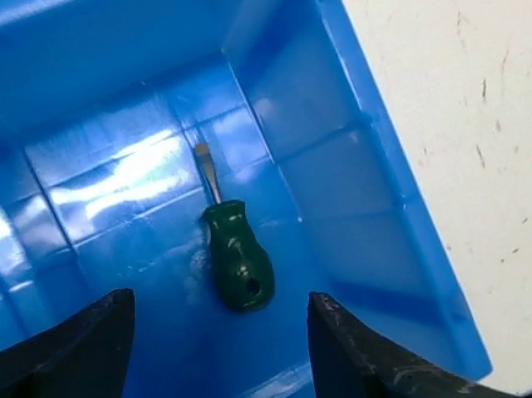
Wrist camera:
> How much reach is still needed along the approach axis to get level with the green screwdriver in m? Answer in JSON.
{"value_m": 0.068}
> how far left or right do the fingers have to go to be in line with the green screwdriver
(in m) Answer in JSON. Positive means right.
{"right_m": 0.009}
